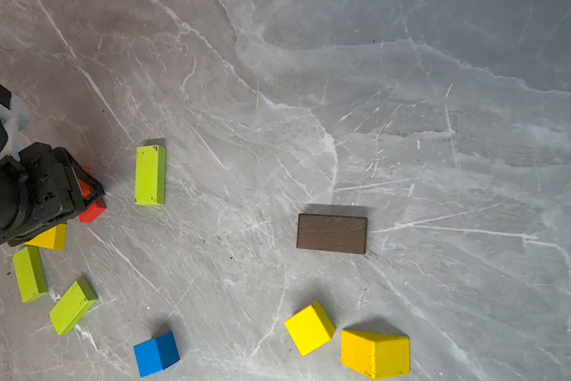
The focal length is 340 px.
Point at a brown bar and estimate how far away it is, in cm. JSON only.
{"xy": [326, 232], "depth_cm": 30.2}
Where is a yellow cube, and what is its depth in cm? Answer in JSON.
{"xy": [309, 325], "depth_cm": 28.6}
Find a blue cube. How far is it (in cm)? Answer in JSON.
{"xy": [157, 353], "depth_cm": 33.8}
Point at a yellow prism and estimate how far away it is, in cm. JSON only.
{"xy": [52, 243], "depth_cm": 41.8}
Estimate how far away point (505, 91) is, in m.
0.273
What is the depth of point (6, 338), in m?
0.457
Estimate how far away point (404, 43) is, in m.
0.303
